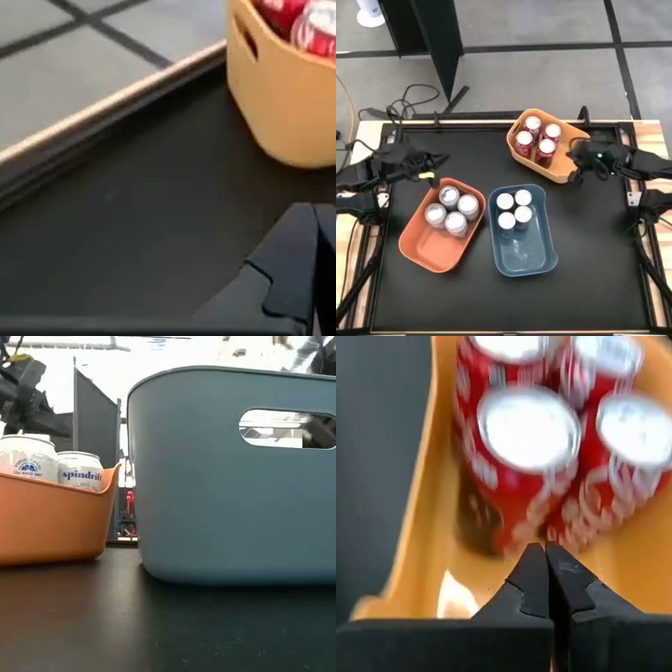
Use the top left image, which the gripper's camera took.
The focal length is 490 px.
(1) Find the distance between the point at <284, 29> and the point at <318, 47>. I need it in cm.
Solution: 5.6 cm
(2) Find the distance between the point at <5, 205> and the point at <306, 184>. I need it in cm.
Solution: 22.5 cm
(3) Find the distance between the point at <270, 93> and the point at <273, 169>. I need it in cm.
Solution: 7.8 cm
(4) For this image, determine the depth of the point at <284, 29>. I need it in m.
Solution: 0.369 m
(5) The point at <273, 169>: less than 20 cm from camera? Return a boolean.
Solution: false
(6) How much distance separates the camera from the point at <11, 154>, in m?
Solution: 0.375 m
